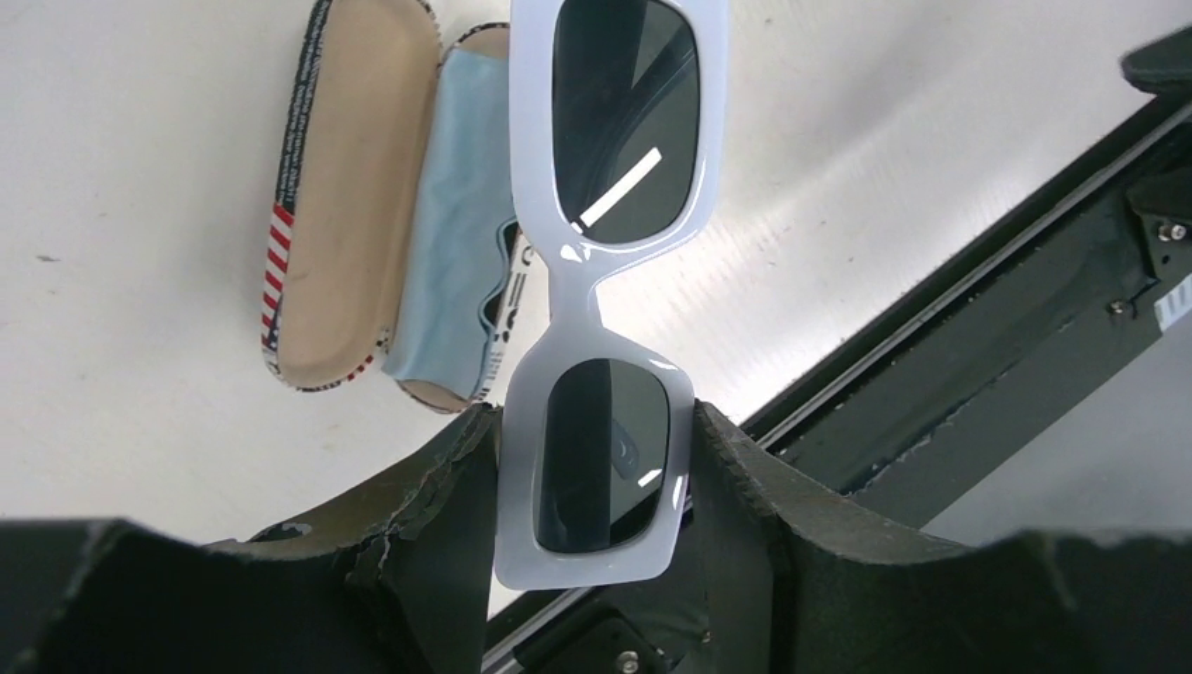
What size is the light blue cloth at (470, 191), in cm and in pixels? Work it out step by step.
True span ≈ 13.8 cm
Edge pixels: (433, 383), (497, 59)
Span in pixels = √((497 - 433)² + (383 - 59)²) = 330 px
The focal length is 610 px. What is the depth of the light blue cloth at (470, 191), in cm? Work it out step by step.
Distance = focal length · true span / span in pixels = 610 · 13.8 / 330 = 25.5 cm
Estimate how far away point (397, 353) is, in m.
0.271
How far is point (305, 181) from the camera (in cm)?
21.4
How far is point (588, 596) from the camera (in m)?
0.371
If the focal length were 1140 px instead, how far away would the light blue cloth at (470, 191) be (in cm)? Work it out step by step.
Distance = focal length · true span / span in pixels = 1140 · 13.8 / 330 = 47.7 cm
